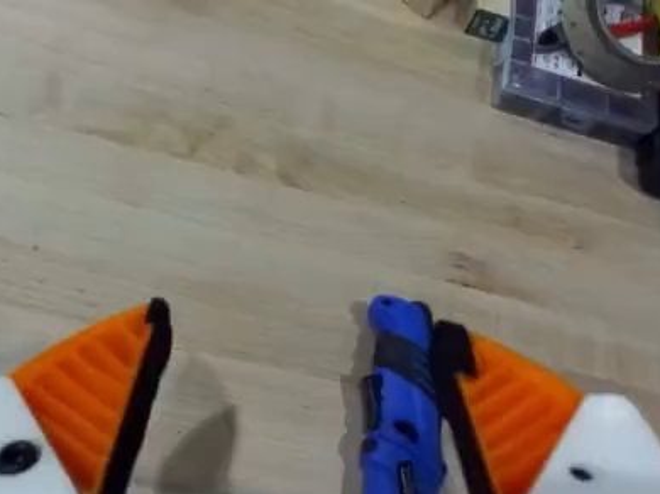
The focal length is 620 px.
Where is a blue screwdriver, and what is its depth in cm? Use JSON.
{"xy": [400, 445], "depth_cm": 36.8}
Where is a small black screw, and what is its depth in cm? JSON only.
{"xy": [17, 457], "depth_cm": 14.8}
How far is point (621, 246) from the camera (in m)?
0.490
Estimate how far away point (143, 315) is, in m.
0.190
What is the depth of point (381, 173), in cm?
47.6
